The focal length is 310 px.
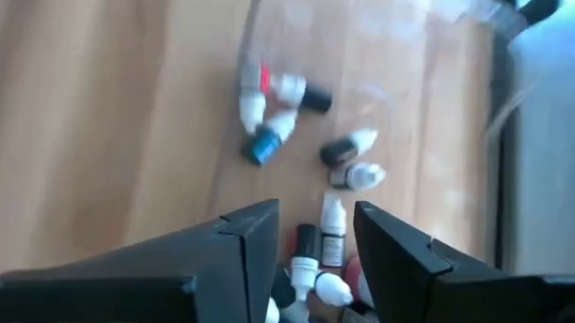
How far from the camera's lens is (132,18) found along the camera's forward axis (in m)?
0.191

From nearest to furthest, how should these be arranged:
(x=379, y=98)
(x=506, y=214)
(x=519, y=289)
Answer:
(x=519, y=289)
(x=379, y=98)
(x=506, y=214)

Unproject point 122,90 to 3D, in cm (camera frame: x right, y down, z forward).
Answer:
(-9.9, -4.3, 18.5)

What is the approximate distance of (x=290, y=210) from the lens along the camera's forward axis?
0.718ft

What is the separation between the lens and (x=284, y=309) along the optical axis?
0.189 m

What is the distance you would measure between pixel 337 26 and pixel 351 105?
6.6cm

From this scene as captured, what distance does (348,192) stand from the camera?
239mm

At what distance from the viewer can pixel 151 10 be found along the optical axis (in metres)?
0.195

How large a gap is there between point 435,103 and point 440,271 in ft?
0.850

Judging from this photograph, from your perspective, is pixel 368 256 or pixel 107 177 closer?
pixel 368 256

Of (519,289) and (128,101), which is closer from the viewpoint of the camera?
(519,289)

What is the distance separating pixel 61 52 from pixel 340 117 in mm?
185

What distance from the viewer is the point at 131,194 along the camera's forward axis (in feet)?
0.597

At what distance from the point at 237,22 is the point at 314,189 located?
0.434 ft

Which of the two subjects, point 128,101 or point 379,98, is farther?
point 379,98

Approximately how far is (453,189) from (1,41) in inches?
13.38

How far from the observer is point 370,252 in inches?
3.49

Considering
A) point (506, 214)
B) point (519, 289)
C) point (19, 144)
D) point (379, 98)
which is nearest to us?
point (519, 289)

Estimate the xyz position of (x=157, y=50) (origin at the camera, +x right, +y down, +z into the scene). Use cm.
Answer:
(-8.2, -7.1, 19.5)

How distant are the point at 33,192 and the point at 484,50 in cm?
39.7

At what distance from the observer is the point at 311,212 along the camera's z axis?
225 millimetres

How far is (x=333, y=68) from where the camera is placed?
24.4 cm

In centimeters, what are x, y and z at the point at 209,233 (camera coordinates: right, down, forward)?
(-1.7, 1.6, 6.9)
